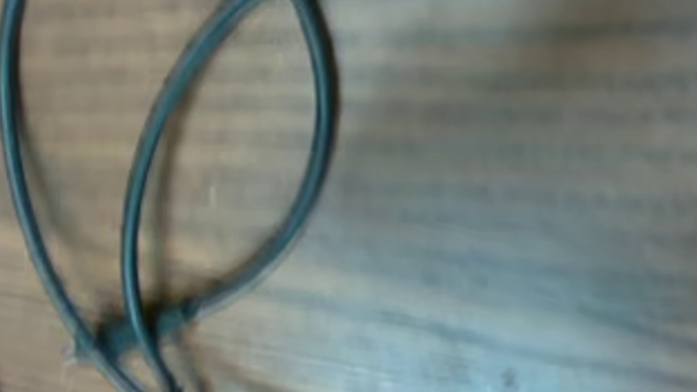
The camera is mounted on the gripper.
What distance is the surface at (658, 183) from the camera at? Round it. It's about 6 in away.
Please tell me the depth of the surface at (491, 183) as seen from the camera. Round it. Approximately 6 in.
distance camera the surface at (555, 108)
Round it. Roughly 6 in.
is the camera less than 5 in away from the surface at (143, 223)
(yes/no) no
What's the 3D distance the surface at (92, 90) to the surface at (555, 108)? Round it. 4 in
